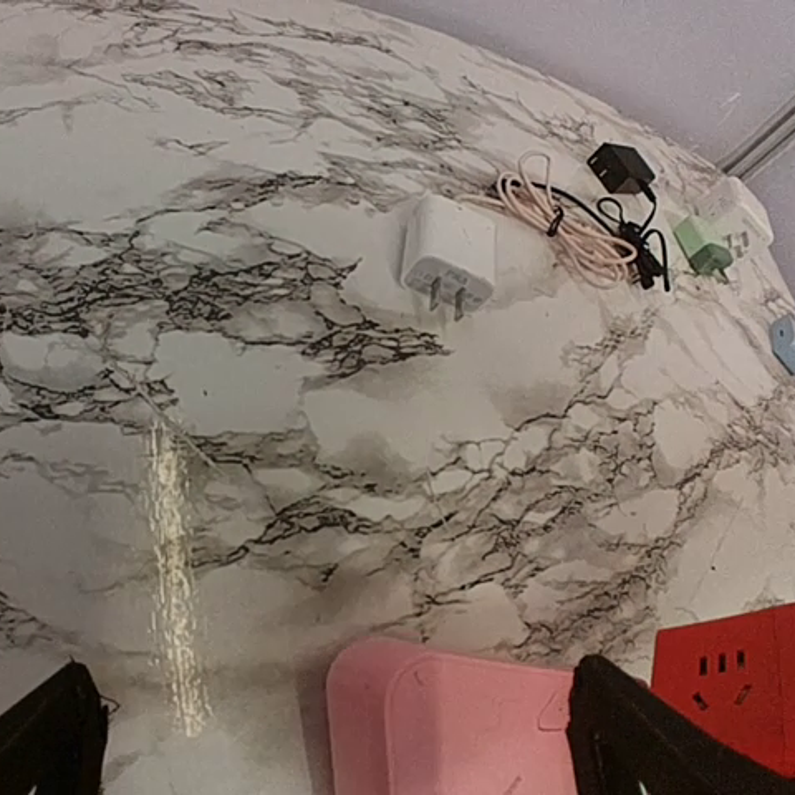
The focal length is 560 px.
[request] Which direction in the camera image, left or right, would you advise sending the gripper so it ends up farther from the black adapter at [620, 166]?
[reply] left
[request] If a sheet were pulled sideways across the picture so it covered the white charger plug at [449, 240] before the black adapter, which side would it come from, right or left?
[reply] left
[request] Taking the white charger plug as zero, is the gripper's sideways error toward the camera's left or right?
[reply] left
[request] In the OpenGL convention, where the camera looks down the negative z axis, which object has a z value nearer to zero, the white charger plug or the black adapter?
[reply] the white charger plug
